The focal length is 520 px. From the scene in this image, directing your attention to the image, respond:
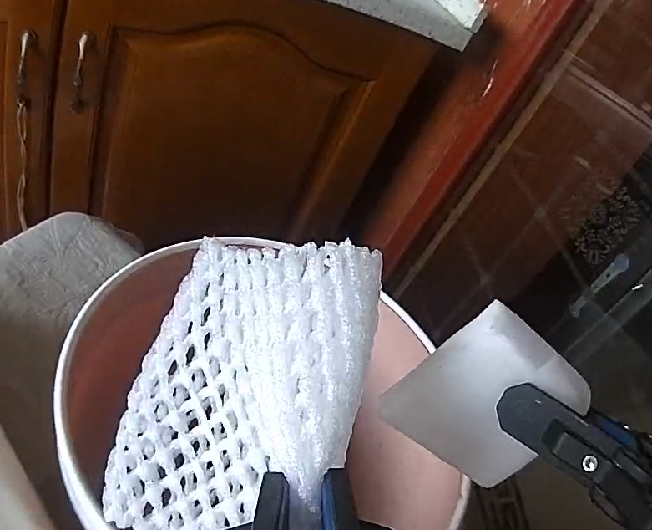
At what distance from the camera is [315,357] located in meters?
0.149

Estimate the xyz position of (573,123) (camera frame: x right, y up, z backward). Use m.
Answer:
(0.280, 0.171, -0.528)

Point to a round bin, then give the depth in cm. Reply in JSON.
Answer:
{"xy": [74, 441], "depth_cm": 16.8}

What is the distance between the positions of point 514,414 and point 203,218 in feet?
2.160

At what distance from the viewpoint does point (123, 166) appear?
2.150 ft

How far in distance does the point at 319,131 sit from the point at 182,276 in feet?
1.519

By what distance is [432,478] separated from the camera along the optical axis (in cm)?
24.9

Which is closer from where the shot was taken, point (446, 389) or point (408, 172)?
point (446, 389)

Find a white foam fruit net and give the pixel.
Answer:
(241, 391)

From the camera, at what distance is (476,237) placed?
62.2 centimetres

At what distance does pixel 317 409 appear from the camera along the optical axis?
139 millimetres

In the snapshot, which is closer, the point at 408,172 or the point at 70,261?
the point at 70,261

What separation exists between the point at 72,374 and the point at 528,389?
0.173m

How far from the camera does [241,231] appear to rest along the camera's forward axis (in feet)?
2.596

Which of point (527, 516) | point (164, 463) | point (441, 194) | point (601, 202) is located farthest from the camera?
point (527, 516)

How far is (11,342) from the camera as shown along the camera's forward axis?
1.379 ft

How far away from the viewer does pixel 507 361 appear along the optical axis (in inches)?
6.07

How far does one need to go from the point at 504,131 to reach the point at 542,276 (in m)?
0.190

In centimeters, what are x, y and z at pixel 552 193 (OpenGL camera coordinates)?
(24.3, 8.4, -51.8)
